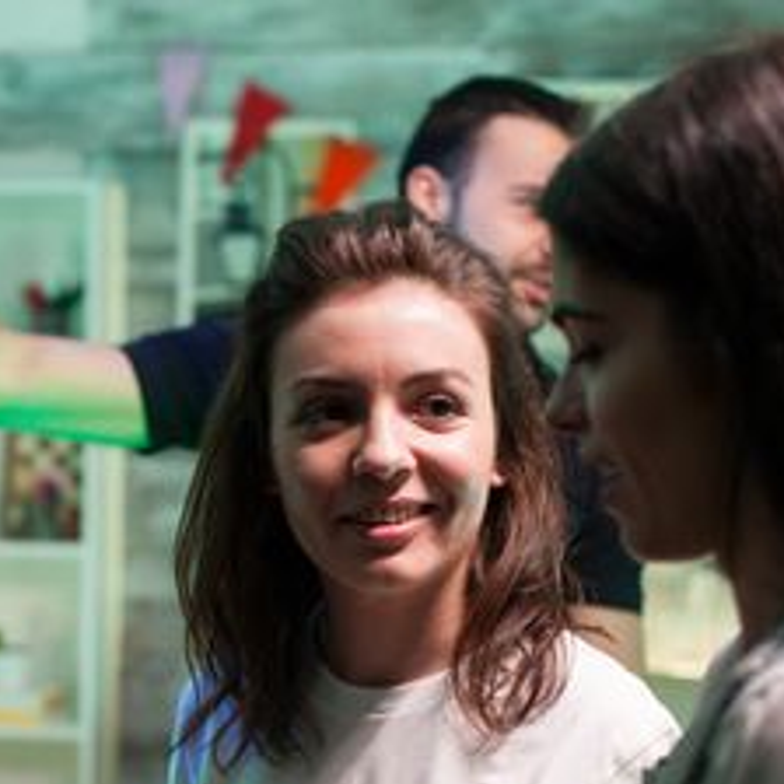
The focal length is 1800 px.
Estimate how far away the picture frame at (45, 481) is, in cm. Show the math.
Opposite edges: (40, 437), (40, 540)
Real size ≈ 26.5 cm
Size in pixels = 540 - 437 = 103 px
Distance = focal length · real size / size in pixels = 1800 · 26.5 / 103 = 463.1 cm
